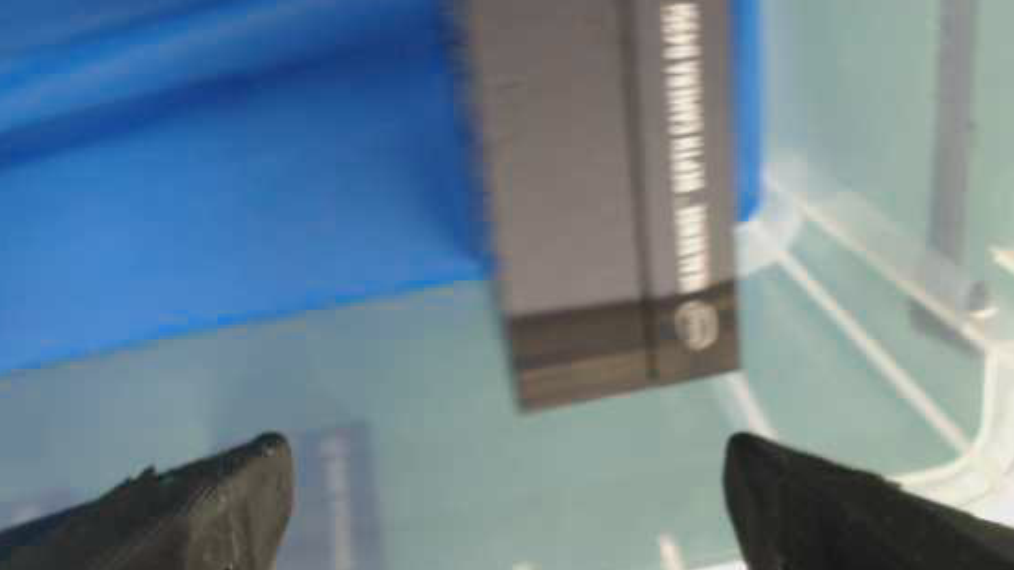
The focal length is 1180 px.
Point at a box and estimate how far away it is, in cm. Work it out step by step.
Pixel: (603, 170)
Edges: (486, 197), (735, 194)
Size in pixels = √((735 - 486)² + (197 - 194)²) = 249 px
Actual size ≈ 5.3 cm
Depth = focal length · actual size / size in pixels = 1180 · 5.3 / 249 = 25.1 cm
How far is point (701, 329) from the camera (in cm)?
26.0
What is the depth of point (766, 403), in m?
0.29
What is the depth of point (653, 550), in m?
0.24
